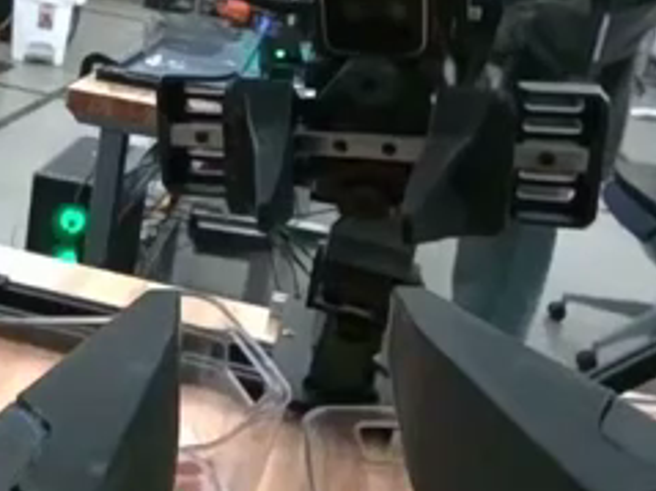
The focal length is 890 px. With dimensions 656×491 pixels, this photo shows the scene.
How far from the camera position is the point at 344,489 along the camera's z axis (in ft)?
2.188

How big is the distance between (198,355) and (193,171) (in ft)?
1.320

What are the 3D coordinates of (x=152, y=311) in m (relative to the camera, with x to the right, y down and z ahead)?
(-0.020, 0.007, 0.098)

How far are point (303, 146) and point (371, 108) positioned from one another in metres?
0.033

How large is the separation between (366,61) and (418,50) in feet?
0.073

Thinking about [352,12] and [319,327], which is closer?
[352,12]

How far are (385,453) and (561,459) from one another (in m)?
0.675

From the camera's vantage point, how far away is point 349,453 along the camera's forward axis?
0.712 meters

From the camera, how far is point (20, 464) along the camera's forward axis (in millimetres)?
63

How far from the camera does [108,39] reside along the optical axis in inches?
207.68

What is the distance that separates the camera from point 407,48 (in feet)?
1.239

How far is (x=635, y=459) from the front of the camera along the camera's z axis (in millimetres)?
69

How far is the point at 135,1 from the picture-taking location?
17.934 feet

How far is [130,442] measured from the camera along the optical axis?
0.070 metres

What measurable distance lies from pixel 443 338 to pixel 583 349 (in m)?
3.092

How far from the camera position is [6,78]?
4.963 meters

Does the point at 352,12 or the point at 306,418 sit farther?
the point at 306,418

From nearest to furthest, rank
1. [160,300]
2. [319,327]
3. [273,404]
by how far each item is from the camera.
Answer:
[160,300]
[273,404]
[319,327]

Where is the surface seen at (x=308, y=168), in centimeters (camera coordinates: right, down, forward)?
(-0.9, -3.4, 39.0)

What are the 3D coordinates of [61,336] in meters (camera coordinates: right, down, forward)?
(-0.233, 0.079, 0.761)

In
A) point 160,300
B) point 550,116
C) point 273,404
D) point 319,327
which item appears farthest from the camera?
point 319,327
